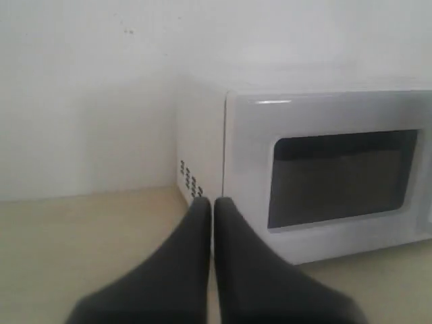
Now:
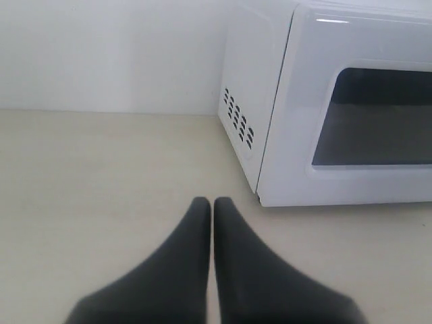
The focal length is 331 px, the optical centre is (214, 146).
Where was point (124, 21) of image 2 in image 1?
[76, 109]
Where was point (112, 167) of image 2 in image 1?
[69, 256]
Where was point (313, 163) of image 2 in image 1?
[269, 227]
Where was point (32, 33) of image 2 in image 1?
out of view
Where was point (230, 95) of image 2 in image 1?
[186, 167]
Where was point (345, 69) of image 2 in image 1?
[280, 139]
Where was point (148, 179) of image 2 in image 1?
[108, 264]
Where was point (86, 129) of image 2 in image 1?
[41, 218]
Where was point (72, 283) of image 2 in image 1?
out of view
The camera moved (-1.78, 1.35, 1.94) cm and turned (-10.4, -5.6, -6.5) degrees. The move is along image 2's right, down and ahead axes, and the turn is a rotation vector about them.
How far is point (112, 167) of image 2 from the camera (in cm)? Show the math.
In image 1: (69, 256)
Lens distortion: small
Corrected for the turn = (69, 256) rotated by (10.4, 5.6, 6.5) degrees = (103, 176)
Disparity in x = 103 − 112 = -9 px, too small to triangulate
Depth ≈ 48.4 cm
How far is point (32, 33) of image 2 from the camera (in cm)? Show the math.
In image 1: out of view, so can't triangulate
Depth ≈ 53.8 cm
